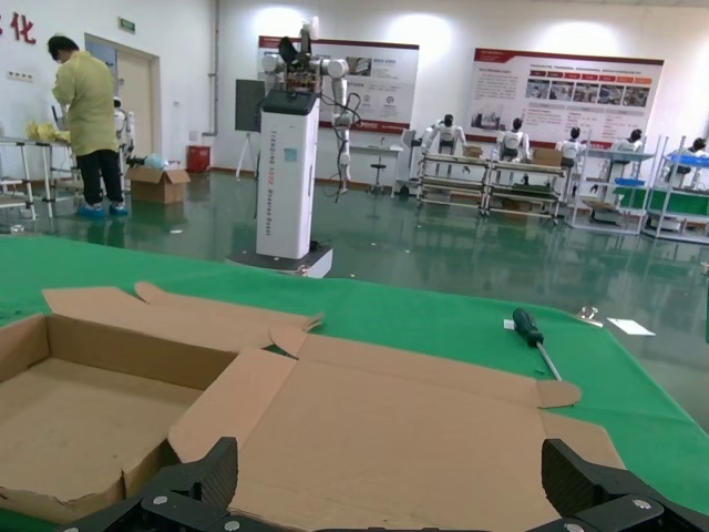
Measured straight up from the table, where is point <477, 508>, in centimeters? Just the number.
4.1
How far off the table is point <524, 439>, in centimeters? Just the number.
4.4
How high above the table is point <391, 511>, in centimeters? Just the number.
4.3
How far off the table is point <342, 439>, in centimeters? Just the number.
4.6
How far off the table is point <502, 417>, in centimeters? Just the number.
4.6
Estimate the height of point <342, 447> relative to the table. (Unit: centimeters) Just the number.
4.6
